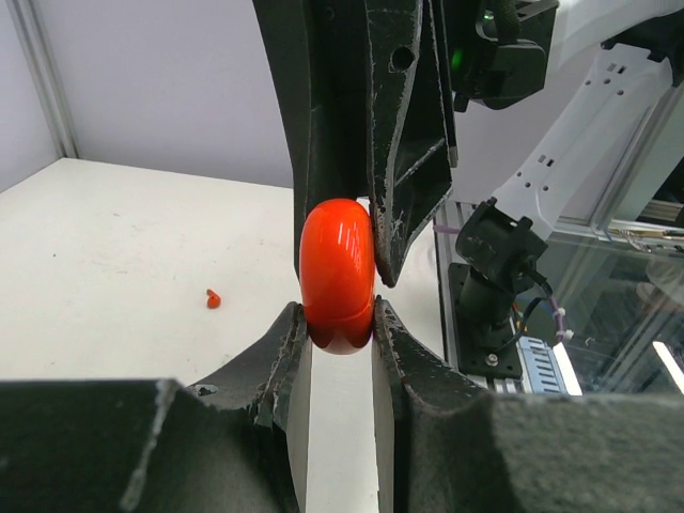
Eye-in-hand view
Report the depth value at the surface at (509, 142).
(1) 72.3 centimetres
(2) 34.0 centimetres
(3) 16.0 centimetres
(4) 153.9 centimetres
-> 1
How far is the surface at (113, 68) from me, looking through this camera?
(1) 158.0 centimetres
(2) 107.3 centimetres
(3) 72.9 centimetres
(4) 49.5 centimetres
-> 3
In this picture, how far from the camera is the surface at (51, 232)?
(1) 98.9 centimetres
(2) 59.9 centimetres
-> 2
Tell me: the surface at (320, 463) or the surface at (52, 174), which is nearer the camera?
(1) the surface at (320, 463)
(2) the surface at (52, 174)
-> 1
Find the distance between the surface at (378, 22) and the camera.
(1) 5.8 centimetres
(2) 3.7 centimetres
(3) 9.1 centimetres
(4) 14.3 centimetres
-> 4
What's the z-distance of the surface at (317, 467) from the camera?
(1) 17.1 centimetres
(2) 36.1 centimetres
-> 2
